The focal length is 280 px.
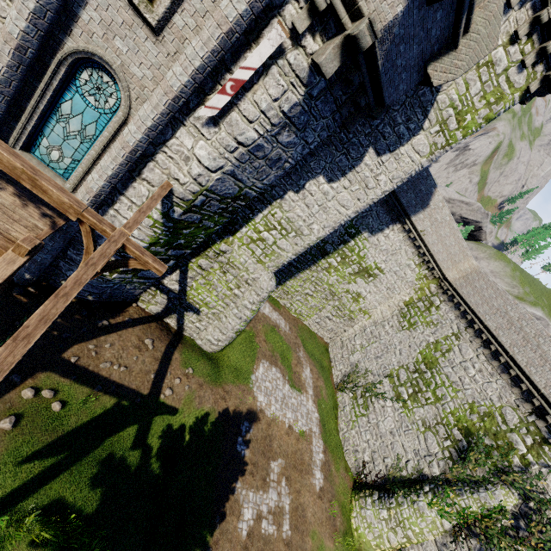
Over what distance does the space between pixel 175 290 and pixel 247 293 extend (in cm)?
377

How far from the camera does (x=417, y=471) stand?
1812cm

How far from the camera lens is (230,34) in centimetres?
630

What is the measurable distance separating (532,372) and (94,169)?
2482cm

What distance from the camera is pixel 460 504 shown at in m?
15.5

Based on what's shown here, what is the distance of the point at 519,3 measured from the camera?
8.84 metres

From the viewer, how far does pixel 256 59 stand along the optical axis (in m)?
6.75

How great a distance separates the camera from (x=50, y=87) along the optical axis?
723 cm

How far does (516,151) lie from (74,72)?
105 meters

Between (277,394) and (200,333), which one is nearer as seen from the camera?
(200,333)

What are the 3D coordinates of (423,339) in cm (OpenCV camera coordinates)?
(1260, 547, 2352)

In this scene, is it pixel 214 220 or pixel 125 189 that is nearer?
pixel 125 189

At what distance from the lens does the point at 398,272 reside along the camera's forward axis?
25.5 meters

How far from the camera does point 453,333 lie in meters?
22.2

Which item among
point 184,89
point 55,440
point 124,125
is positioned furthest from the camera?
point 55,440

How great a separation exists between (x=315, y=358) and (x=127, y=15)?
24.4 metres

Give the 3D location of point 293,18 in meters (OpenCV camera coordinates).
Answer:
(0.42, -6.08, 6.52)

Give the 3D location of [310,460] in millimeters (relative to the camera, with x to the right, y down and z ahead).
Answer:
(2248, 11909, 17766)

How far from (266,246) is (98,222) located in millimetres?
9008

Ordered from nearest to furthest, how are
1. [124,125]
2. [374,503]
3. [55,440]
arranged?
[124,125]
[55,440]
[374,503]

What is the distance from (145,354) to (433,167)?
85.9m

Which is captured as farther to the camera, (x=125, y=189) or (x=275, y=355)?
(x=275, y=355)

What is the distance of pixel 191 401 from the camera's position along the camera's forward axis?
1351 cm
